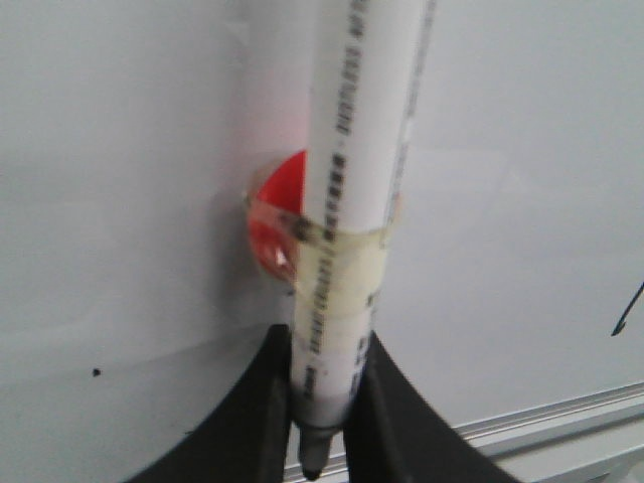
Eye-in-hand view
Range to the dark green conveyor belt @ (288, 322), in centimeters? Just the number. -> no dark green conveyor belt visible
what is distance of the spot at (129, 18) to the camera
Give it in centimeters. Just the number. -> 7.6
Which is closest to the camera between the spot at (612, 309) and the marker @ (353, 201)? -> marker @ (353, 201)
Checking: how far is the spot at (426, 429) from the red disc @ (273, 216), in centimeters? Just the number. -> 4.3
